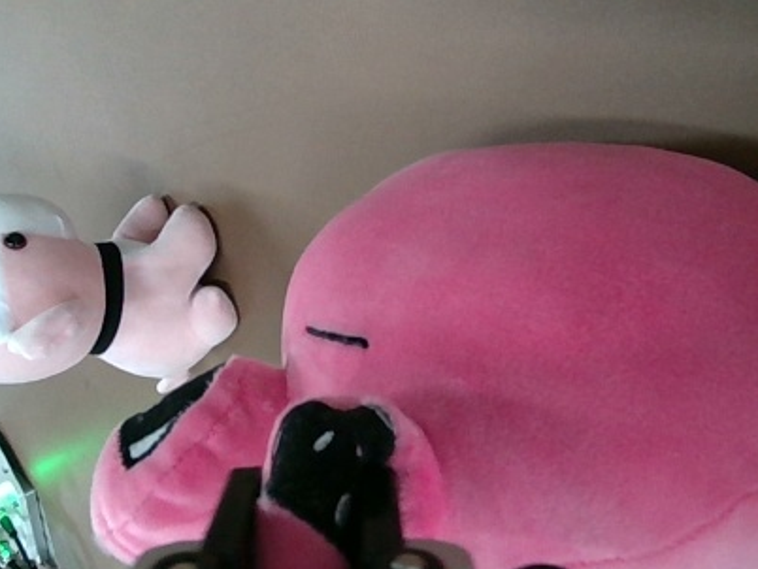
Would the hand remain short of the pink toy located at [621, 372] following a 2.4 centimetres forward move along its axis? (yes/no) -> no
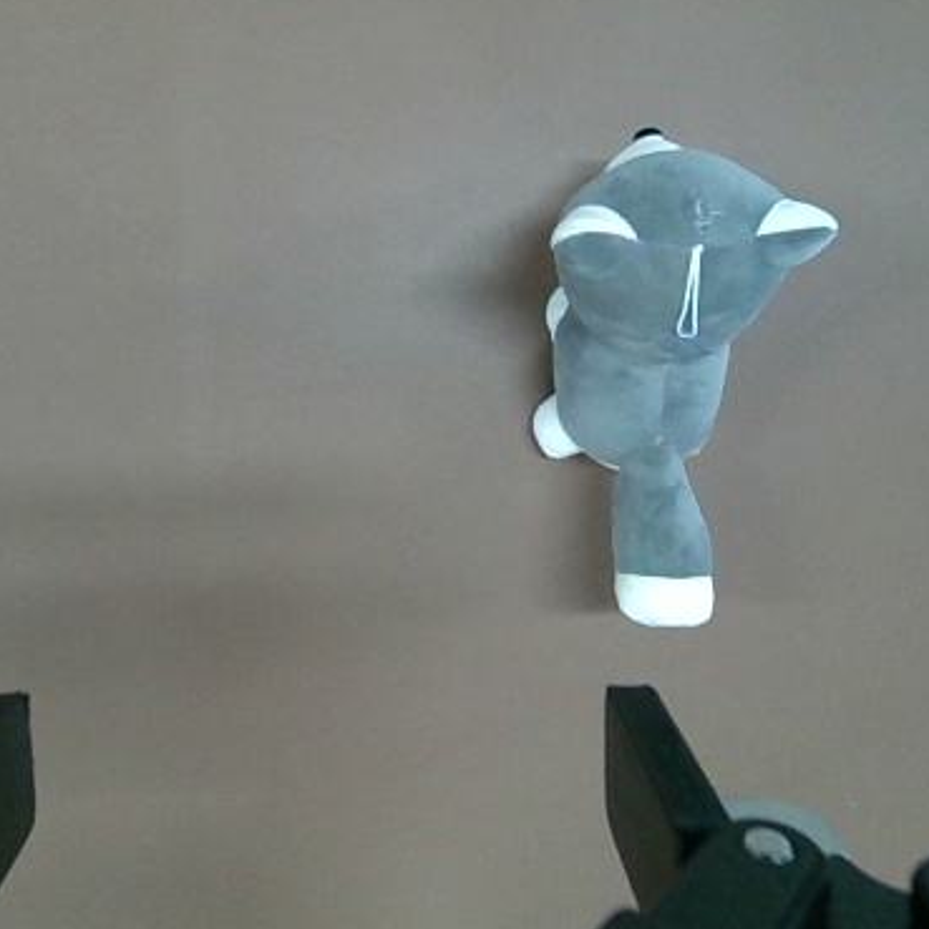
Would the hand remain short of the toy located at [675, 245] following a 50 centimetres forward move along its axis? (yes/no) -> no
